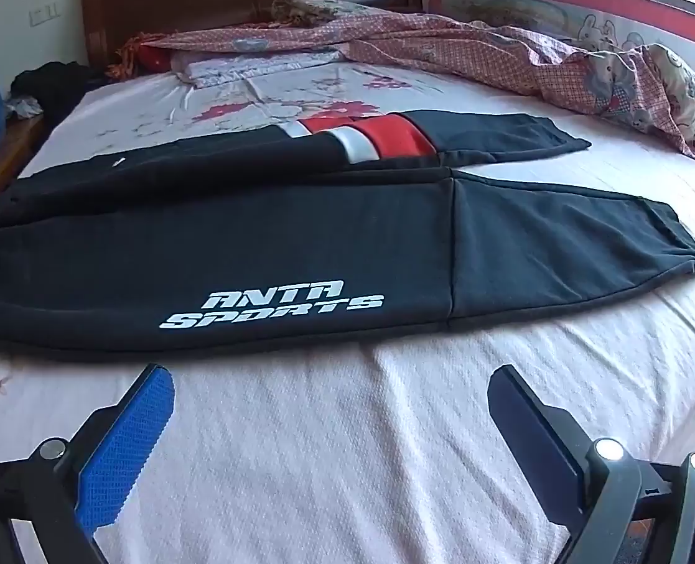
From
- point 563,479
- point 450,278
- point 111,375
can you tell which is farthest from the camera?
point 450,278

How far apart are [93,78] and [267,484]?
4.854ft

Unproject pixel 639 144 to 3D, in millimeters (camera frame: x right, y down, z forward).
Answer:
(541, -243, 522)

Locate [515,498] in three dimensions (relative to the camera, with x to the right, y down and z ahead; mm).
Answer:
(83, 107, 155)

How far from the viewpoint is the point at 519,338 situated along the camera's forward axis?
9.07 inches

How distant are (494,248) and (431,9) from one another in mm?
2040

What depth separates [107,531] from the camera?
0.434 ft

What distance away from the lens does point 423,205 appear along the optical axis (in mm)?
324

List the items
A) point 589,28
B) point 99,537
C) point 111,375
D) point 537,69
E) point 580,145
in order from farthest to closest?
1. point 589,28
2. point 537,69
3. point 580,145
4. point 111,375
5. point 99,537

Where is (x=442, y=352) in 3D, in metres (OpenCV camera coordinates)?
(0.057, 0.043, 0.224)

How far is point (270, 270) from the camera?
0.879ft

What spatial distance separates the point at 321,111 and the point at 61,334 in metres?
0.511

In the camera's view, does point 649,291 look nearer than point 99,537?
No

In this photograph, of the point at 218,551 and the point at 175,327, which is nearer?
the point at 218,551

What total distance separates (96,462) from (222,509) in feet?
0.364

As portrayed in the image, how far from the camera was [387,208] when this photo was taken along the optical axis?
12.69 inches

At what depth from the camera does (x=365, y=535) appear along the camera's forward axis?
147mm

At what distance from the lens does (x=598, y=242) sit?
29.2cm

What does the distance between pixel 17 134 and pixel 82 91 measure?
0.285 m

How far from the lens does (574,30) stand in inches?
41.37

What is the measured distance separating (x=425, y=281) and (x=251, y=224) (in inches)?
5.89

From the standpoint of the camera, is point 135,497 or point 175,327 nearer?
point 135,497

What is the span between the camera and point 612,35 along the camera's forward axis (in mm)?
916
